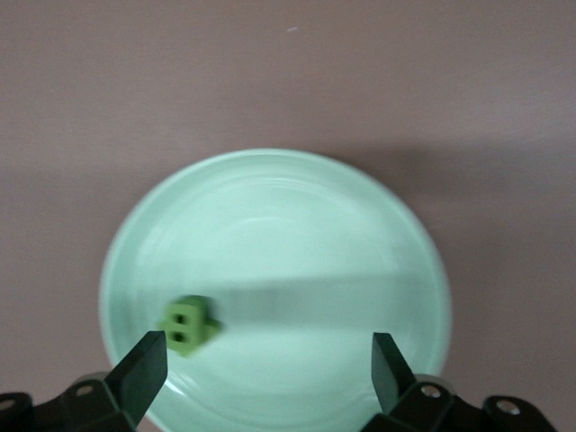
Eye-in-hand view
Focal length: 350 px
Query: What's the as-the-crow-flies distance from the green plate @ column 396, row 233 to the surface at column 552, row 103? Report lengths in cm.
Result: About 11.6 cm, straight-line.
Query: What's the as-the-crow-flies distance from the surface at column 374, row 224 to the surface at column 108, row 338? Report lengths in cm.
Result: About 17.3 cm, straight-line.
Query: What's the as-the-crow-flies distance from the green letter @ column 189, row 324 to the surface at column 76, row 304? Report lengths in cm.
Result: About 8.7 cm, straight-line.
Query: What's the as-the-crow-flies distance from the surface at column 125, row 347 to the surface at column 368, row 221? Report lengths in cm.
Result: About 16.8 cm, straight-line.
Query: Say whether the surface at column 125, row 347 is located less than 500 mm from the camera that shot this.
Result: yes
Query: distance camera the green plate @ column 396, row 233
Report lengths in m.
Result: Estimated at 0.197 m.
